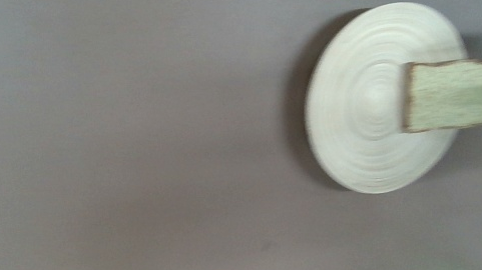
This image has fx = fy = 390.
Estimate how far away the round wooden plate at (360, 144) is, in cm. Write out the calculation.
True size ≈ 29.5 cm
Edge pixels: (371, 192), (396, 3)
Size in pixels = √((396 − 371)² + (192 − 3)²) = 191 px
Distance from the camera = focal length × true size / size in pixels = 390 × 29.5 / 191 = 60.2 cm
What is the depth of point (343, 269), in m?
0.742
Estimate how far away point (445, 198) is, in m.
0.769
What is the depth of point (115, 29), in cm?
50.4
